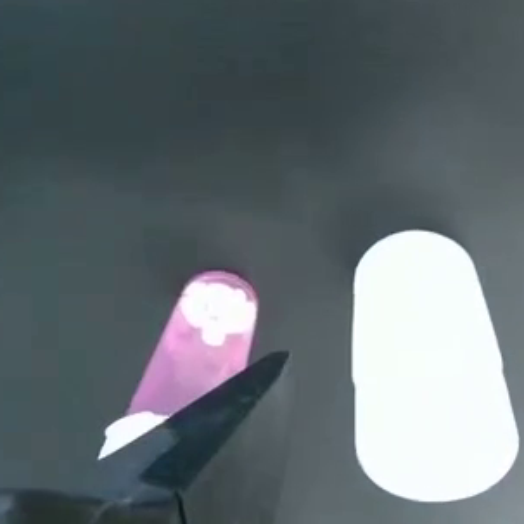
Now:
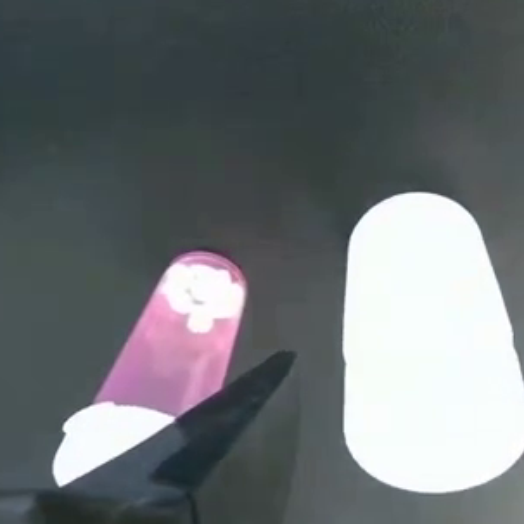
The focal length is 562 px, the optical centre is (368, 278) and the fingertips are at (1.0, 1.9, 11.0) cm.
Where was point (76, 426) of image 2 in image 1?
[115, 433]
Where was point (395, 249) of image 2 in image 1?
[399, 283]
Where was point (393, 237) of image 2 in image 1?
[397, 272]
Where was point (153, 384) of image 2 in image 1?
[176, 395]
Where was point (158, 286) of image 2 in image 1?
[178, 303]
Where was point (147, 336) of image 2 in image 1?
[170, 350]
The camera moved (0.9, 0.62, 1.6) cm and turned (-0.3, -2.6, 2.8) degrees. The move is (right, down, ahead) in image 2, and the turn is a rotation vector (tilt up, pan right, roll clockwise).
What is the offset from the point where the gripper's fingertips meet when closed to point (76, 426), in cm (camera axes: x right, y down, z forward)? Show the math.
In image 1: (115, 433)
Lens distortion: small
Without the rotation = (115, 433) rotated by (0.3, 2.6, -2.8) degrees = (153, 438)
Parallax in x = 153 - 76 = 77 px
Pixels from centre = 153 - 368 = -215 px
Depth = (focal length * move right - pixels from centre * move ahead) / parallax = (562 * 0.9 - (-215) * 1.6) / 77 = (505.8 - (-344)) / 77 = 849.8 / 77 = 11.0 cm
Right of the camera = (x - centre x) * depth / focal length = (76 - 368) * 11.0 / 562 = -5.7 cm
Down from the camera = (y - centre y) * depth / focal length = (426 - 278) * 11.0 / 562 = 2.9 cm
From the fingertips = (right, down, depth) - fingertips = (-5.7, 2.9, 11.0) - (1.0, 1.9, 11.0) = (-6.7, 1.0, 0.0) cm
Between the fingers? no
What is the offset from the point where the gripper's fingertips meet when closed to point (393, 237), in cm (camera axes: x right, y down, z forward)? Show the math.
In image 1: (397, 272)
Lens distortion: small
Without the rotation = (397, 272) rotated by (0.3, 2.6, -2.8) degrees = (422, 267)
Parallax in y = 267 - 237 = 30 px
Pixels from centre = 267 - 278 = -11 px
Depth = (focal length * move down - pixels from centre * move ahead) / parallax = (562 * 0.62 - (-11) * 1.6) / 30 = (348.44 - (-17.6)) / 30 = 366.04 / 30 = 12.2 cm
Right of the camera = (x - centre x) * depth / focal length = (393 - 368) * 12.2 / 562 = 0.5 cm
Down from the camera = (y - centre y) * depth / focal length = (237 - 278) * 12.2 / 562 = -0.9 cm
From the fingertips = (right, down, depth) - fingertips = (0.5, -0.9, 12.2) - (1.0, 1.9, 11.0) = (-0.5, -2.8, 1.2) cm
Between the fingers? no
